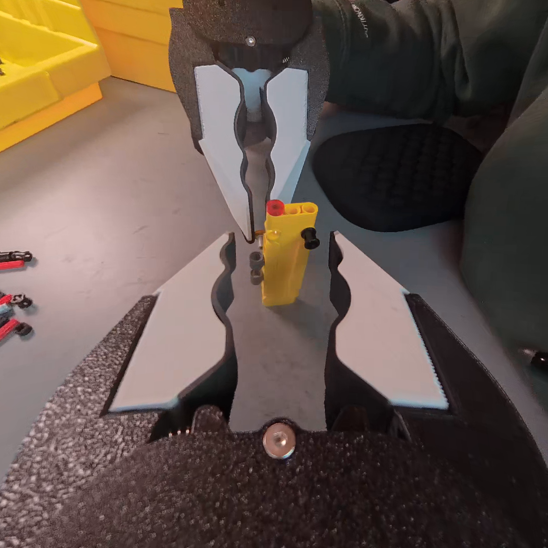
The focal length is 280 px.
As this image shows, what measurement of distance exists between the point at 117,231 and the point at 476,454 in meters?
0.24

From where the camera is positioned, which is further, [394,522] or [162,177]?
[162,177]

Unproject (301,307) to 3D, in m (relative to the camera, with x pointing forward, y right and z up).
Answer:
(0.196, 0.020, -0.023)

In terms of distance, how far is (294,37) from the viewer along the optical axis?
0.504 ft

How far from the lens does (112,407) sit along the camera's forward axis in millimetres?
64

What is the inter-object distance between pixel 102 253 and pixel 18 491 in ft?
0.60

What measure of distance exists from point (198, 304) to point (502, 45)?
347mm

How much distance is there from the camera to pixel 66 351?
0.565 ft

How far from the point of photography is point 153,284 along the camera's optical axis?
0.20 m

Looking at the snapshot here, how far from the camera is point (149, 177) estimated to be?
10.01 inches

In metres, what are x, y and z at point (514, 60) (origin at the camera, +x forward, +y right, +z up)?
(0.239, 0.222, 0.198)

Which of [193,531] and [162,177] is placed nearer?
[193,531]

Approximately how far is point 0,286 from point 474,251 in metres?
0.33

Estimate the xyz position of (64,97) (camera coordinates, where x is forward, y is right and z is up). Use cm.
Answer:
(26.4, -19.5, 16.5)

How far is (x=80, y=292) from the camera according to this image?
192mm

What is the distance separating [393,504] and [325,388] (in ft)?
0.41

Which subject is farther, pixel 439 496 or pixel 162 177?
pixel 162 177

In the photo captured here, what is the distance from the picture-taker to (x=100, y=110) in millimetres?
302

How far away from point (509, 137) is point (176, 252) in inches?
10.36

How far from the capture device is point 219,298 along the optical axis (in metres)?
0.10

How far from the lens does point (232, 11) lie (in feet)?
0.49
